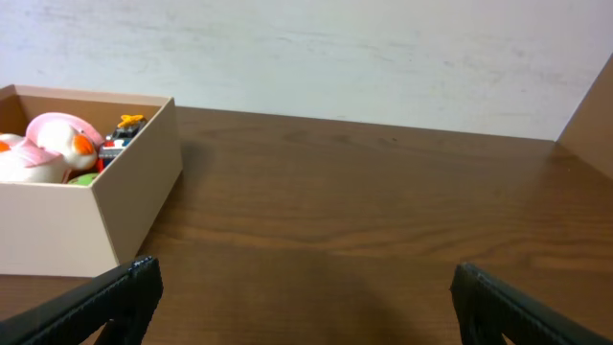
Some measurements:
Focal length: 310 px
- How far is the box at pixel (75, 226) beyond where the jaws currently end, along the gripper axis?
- 0.127 m
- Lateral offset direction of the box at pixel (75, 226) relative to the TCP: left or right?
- left
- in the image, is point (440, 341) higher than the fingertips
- no
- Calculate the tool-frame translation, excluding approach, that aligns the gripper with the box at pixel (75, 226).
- 0.179 m to the left; 0.068 m down
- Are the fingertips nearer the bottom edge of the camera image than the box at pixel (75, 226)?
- yes
